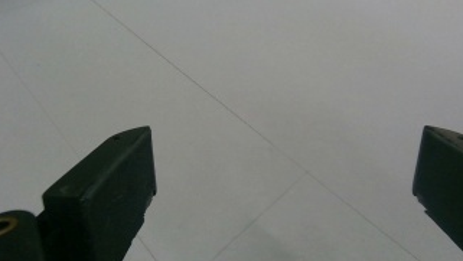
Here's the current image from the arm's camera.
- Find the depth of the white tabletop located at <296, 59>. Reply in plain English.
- Approximately 25.5 cm.
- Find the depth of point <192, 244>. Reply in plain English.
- Approximately 16.5 cm.
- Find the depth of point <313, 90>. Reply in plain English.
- Approximately 23.3 cm.
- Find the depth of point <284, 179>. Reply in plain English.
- Approximately 18.7 cm.
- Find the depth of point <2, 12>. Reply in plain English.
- Approximately 30.2 cm.
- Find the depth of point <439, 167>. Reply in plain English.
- Approximately 8.1 cm.
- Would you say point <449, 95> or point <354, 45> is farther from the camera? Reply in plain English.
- point <354, 45>
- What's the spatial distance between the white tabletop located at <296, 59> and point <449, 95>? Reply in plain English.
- Around 12.0 cm.
